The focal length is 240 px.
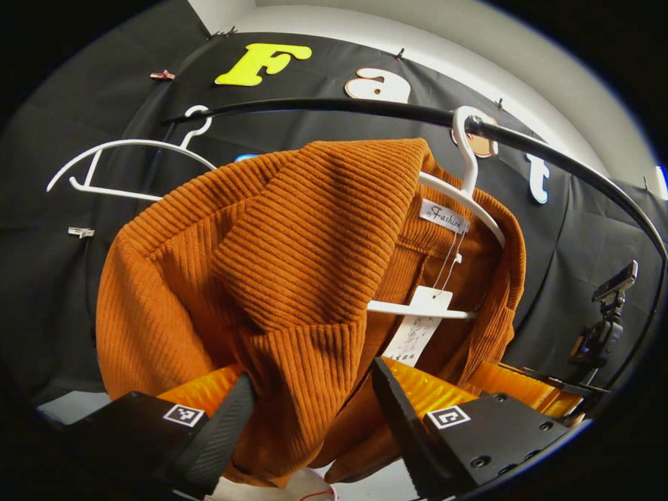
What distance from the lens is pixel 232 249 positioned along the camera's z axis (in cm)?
8.7

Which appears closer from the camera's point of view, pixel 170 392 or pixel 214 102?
pixel 170 392

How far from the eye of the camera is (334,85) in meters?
0.567

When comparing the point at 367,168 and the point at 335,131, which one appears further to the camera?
the point at 335,131

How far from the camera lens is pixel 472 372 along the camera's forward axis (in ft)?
0.494

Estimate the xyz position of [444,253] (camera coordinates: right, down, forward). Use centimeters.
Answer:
(7.7, 0.2, 15.1)

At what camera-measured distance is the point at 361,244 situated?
89 millimetres

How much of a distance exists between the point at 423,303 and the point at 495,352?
102 millimetres

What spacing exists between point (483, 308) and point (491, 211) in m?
0.089

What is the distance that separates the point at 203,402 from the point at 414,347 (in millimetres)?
149

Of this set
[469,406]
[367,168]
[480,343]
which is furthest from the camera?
[480,343]

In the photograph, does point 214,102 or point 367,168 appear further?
point 214,102

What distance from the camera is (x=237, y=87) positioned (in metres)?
0.532

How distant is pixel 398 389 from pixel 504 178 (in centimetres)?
85.9

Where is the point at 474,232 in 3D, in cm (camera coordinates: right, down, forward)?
(10.8, -1.6, 15.7)

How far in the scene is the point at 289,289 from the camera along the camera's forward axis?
0.293 feet

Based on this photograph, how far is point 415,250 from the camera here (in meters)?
0.144

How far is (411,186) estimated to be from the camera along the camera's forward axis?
0.093 m

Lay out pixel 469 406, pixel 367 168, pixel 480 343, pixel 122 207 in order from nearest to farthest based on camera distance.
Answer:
pixel 469 406
pixel 367 168
pixel 480 343
pixel 122 207

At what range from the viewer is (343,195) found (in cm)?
9.2

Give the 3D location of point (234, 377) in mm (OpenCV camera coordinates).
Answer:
(-50, 75, 96)

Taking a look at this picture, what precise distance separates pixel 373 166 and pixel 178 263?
0.102 m

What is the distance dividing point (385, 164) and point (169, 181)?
0.701m
